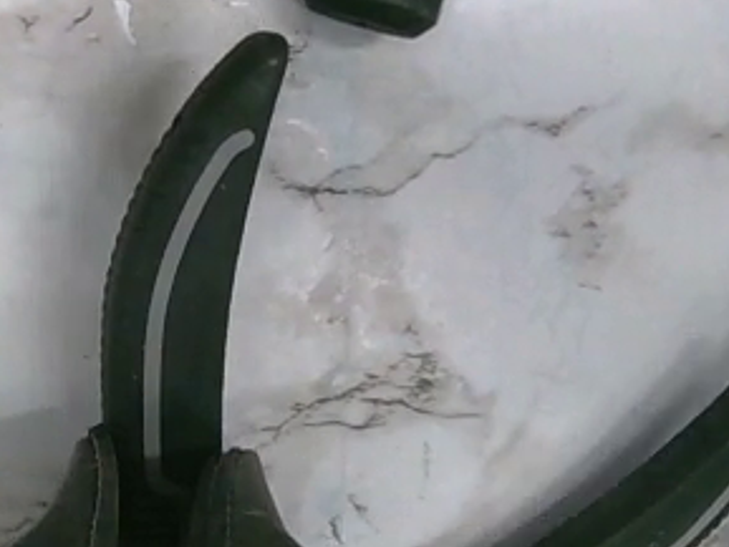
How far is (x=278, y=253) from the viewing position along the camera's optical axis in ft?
0.53

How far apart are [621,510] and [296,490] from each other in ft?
0.19

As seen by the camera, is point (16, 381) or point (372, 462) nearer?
point (16, 381)

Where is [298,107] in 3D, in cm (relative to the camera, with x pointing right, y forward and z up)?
(-1.1, 15.8, 2.6)

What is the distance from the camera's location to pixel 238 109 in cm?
13.0

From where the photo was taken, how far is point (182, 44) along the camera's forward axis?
0.15m

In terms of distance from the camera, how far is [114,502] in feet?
0.37

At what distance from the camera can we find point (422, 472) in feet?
0.59

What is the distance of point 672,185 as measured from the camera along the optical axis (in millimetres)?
187

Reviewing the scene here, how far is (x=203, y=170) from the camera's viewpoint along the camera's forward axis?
0.13 metres

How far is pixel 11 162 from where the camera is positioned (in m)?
0.14

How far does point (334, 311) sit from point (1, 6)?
0.07 meters

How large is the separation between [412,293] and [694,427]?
5.8cm

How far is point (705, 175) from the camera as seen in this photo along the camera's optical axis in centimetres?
18.9

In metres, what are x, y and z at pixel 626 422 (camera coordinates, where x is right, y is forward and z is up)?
(0.049, 0.195, -0.029)

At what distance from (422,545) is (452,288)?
49 millimetres

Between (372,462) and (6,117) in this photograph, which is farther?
(372,462)

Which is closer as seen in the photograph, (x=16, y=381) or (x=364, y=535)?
(x=16, y=381)

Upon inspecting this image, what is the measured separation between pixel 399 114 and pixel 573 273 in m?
0.04

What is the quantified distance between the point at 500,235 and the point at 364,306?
1.06 inches

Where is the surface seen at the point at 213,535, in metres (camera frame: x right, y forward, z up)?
(-0.016, 0.102, -0.028)
